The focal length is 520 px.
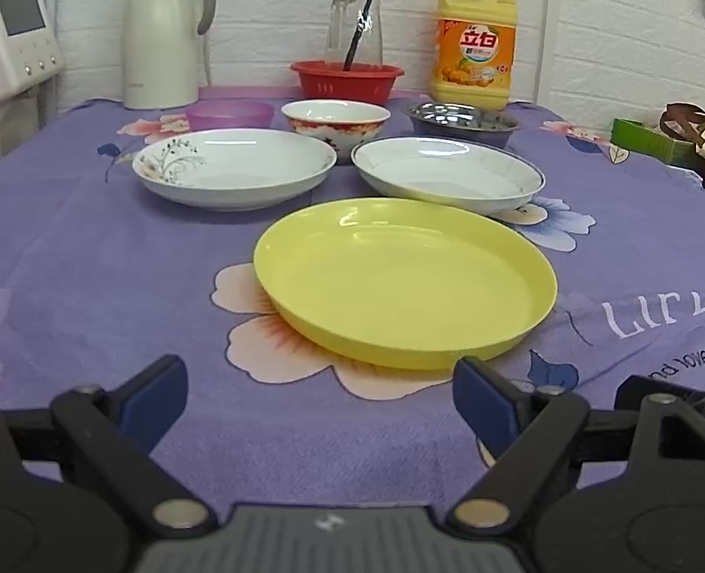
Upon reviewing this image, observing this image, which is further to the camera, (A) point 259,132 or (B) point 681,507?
(A) point 259,132

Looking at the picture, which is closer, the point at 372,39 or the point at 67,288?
the point at 67,288

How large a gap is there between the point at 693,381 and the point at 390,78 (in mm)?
643

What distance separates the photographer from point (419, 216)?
0.37 meters

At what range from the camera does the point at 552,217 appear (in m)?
0.43

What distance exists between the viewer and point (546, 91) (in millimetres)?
970

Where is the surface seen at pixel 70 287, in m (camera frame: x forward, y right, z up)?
(0.278, -0.171, -0.004)

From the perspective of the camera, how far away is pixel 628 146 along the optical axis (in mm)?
996

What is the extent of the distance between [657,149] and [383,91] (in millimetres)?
606

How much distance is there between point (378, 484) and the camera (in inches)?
7.32

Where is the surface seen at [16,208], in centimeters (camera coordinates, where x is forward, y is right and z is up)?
(37.1, -29.0, 6.1)

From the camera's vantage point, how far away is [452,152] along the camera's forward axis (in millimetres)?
504

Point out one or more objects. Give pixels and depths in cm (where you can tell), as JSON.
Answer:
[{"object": "glass pitcher", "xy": [356, 22]}, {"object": "dark floral sprig", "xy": [170, 159], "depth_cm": 45.3}, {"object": "small translucent purple bowl", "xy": [229, 117]}, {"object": "cream thermos jug", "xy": [163, 32], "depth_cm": 68.1}, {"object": "round yellow plastic plate", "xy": [405, 281], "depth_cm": 31.3}, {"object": "red plastic basket", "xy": [346, 81], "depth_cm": 72.2}]

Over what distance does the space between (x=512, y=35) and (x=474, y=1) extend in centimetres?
8.9

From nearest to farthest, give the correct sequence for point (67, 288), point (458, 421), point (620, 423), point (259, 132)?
point (620, 423) < point (458, 421) < point (67, 288) < point (259, 132)

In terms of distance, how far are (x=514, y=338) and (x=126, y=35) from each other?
75.0cm

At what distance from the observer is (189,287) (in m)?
0.29

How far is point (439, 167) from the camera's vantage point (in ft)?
1.61
